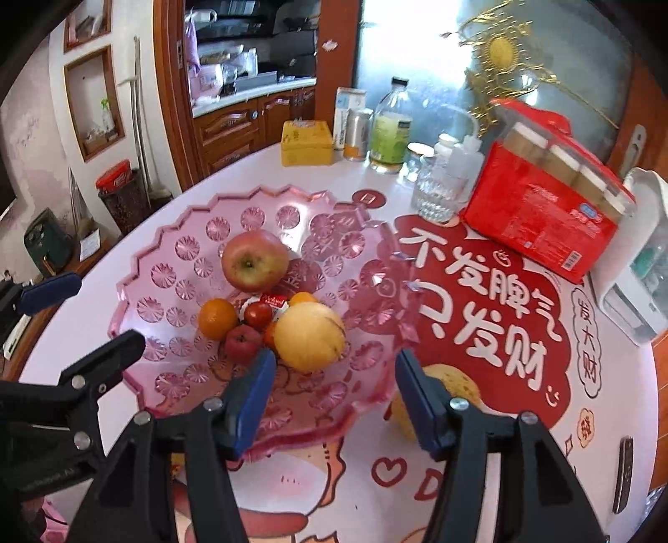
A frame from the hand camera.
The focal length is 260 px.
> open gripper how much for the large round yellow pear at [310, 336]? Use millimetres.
54 mm.
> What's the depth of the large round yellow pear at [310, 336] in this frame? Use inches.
7.0 in.
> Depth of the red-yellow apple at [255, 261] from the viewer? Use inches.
8.9 in.
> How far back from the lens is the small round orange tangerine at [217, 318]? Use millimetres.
205 mm.
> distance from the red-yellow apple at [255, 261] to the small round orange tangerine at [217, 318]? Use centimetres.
6.2 cm.
